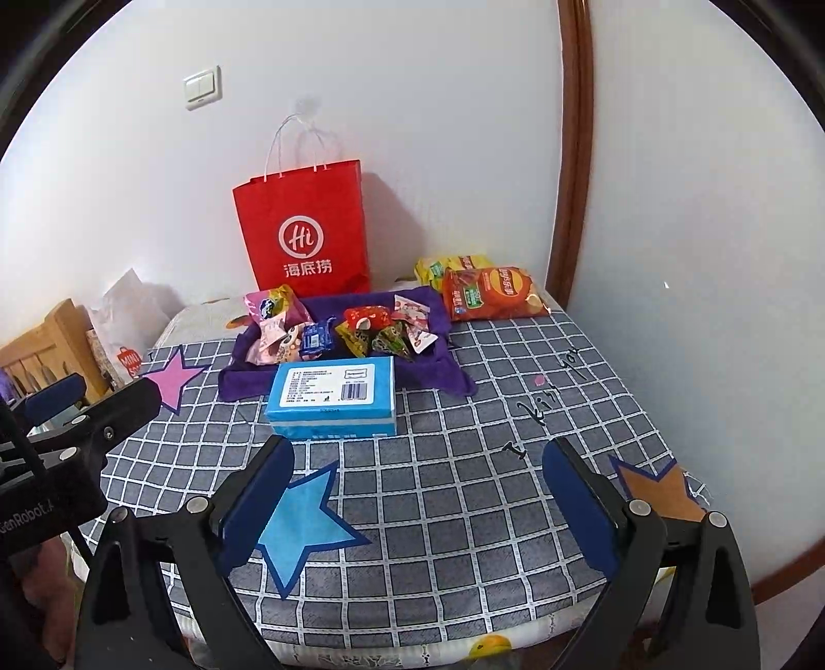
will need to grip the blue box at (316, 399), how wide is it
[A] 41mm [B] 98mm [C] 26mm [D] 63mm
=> [B]
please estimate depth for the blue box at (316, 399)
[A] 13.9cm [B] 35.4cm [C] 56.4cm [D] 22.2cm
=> [B]
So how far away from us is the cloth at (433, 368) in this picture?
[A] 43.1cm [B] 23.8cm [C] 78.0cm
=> [A]
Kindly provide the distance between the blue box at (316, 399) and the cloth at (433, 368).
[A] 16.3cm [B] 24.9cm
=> [A]
